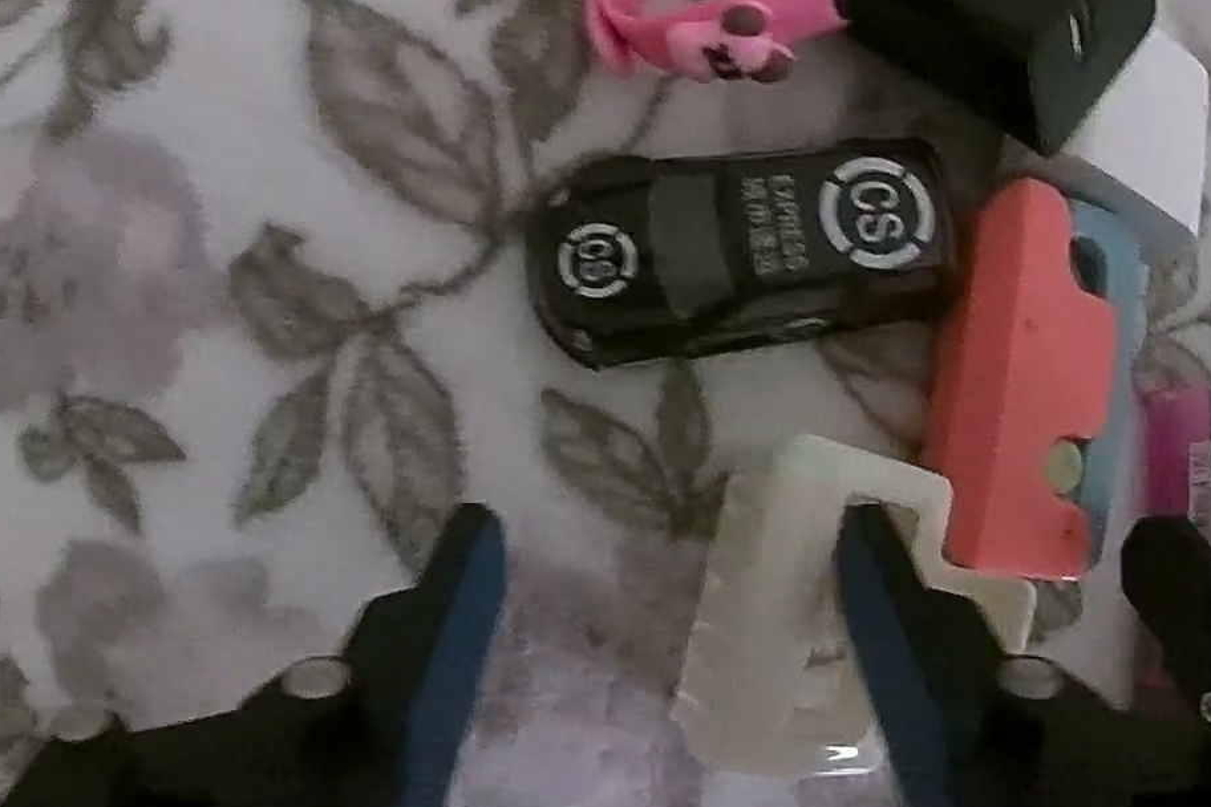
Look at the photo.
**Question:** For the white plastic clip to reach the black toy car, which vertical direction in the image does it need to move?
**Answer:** up

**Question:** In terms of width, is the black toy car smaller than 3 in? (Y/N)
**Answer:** Y

